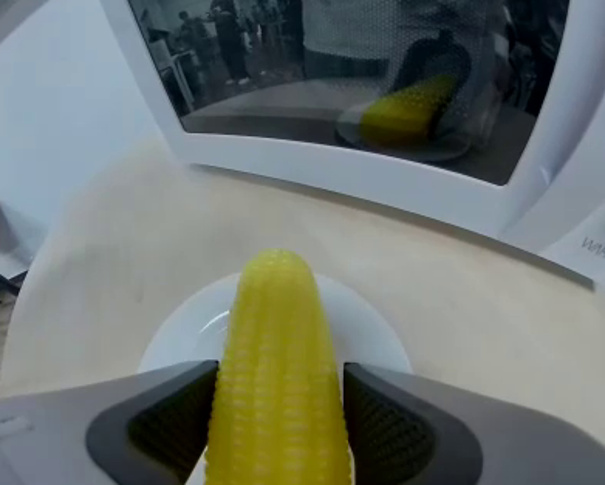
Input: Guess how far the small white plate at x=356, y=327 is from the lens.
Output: 11.8 cm
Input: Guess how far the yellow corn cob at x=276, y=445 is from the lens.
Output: 6.7 cm
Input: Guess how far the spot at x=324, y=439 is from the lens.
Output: 7.2 cm
